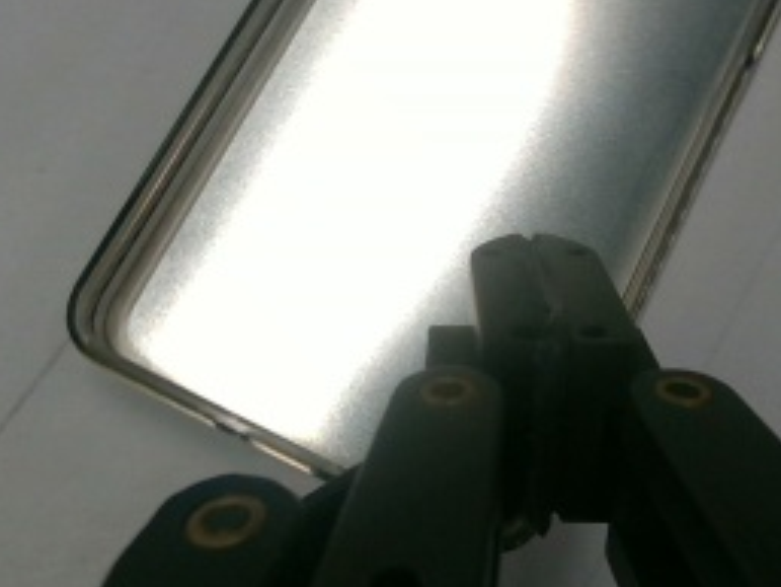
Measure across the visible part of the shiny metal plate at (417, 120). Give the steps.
Real size ≈ 8.6 cm
Edges: (214, 67), (652, 278)
Size in the image = √((652 - 214)² + (278 - 67)²) = 486 px
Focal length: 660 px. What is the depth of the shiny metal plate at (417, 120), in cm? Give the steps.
Distance = focal length × real size / size in the image = 660 × 8.6 / 486 = 11.7 cm
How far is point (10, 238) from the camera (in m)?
0.109
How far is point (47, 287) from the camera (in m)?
0.108
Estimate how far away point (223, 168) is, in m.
0.114
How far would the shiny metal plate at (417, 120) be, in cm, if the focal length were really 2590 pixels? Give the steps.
Distance = focal length × real size / size in the image = 2590 × 8.6 / 486 = 45.8 cm
